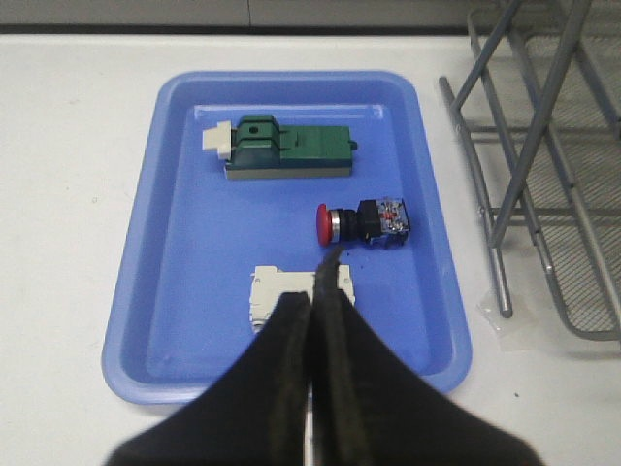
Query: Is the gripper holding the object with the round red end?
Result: No, the object with the round red end is lying free of the gripper.
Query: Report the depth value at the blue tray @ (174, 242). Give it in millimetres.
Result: 416 millimetres
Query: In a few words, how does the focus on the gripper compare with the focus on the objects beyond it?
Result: Gripper blurry, objects sharper
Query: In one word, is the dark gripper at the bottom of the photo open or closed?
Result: Closed
